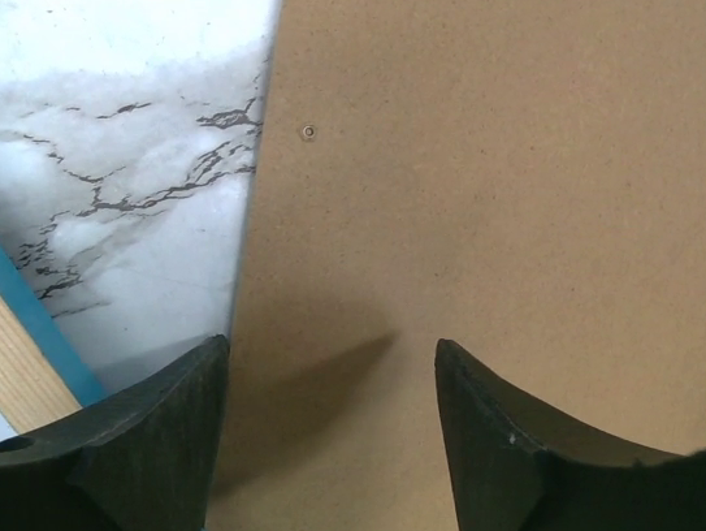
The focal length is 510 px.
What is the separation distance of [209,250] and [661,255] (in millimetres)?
174

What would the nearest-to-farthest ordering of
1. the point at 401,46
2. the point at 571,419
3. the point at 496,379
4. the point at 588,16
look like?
the point at 571,419 < the point at 496,379 < the point at 401,46 < the point at 588,16

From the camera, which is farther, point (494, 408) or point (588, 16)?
point (588, 16)

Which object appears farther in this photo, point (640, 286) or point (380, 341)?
point (640, 286)

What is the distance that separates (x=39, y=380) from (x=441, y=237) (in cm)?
12.1

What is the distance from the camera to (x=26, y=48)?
0.423 feet

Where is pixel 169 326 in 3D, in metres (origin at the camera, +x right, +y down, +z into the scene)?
(-0.053, 0.017, 0.146)

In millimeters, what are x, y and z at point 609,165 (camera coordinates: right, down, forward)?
(95, -37, 189)

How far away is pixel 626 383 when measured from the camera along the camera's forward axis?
0.203 m

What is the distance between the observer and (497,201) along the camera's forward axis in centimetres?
17.5

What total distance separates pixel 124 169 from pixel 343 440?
0.105m

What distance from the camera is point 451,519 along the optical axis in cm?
18.2

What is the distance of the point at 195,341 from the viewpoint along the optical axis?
5.86 inches

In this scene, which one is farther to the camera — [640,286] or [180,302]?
[640,286]

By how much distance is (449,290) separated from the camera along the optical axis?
17.2 centimetres

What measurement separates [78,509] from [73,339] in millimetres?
83

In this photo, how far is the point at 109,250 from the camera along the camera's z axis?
139 mm

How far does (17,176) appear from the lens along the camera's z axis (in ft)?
0.429

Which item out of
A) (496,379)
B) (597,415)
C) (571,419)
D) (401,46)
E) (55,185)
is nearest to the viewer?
(571,419)

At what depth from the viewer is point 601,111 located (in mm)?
186

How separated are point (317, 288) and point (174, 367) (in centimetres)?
5.3

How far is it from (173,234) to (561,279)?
13.5 centimetres

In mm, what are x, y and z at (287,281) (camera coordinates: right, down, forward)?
(-20, 5, 154)
